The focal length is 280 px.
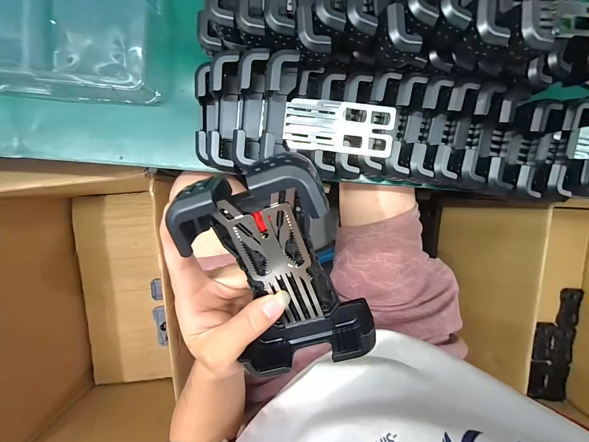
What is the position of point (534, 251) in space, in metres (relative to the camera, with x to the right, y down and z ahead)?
(0.435, 0.055, 0.516)

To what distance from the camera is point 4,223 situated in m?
0.560

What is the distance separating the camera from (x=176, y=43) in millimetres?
290

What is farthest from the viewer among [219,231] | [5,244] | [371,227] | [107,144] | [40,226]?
[40,226]

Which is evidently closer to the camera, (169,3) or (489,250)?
(169,3)

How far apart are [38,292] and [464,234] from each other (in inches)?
38.79

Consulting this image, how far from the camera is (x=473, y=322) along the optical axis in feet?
1.944

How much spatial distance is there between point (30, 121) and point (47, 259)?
0.534 meters

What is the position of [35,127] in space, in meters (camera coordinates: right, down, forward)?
(-0.279, -0.100, 0.305)

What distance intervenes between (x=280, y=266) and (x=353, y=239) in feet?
0.826

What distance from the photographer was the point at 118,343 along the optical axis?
83.2 centimetres

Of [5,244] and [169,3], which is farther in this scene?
[5,244]

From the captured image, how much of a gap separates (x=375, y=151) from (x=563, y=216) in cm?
43.5

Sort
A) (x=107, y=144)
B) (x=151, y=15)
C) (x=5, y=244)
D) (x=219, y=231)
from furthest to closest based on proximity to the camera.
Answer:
(x=5, y=244)
(x=107, y=144)
(x=151, y=15)
(x=219, y=231)

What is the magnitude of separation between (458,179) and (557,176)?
0.093 m

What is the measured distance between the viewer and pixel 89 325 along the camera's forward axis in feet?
2.703

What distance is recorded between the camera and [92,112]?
0.297 m

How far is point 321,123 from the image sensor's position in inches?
9.98

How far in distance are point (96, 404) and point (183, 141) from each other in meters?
0.848

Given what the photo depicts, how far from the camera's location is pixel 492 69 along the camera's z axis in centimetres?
25.9

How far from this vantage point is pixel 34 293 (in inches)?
25.99

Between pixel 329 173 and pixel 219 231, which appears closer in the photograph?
pixel 219 231

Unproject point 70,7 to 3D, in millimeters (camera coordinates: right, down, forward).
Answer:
(-240, -229, 305)
